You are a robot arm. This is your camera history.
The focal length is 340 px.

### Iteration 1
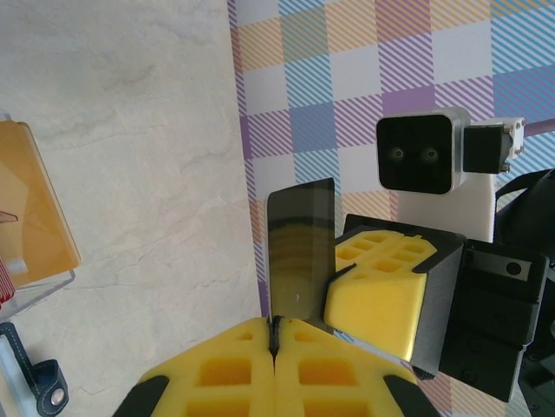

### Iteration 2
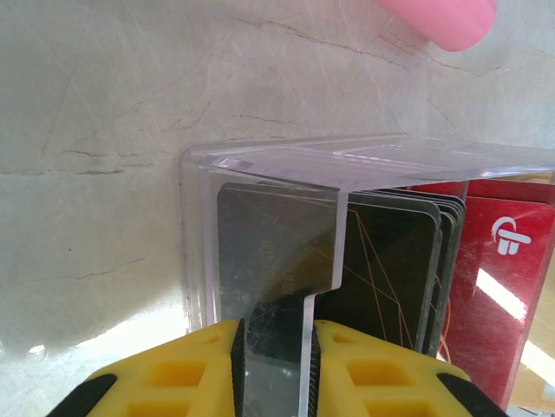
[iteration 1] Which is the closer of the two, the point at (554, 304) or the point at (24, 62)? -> The point at (554, 304).
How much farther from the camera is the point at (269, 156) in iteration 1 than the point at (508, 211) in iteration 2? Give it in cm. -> 61.1 cm.
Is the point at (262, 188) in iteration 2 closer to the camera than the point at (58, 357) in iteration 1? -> Yes.
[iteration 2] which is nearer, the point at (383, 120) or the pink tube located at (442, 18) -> The pink tube located at (442, 18).
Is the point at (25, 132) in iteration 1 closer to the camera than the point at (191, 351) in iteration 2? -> No.
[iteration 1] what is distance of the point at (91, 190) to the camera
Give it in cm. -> 30.3 cm.
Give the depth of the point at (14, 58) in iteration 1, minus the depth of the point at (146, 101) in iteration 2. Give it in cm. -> 16.1 cm.
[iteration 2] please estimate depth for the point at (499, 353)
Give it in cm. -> 9.8 cm.
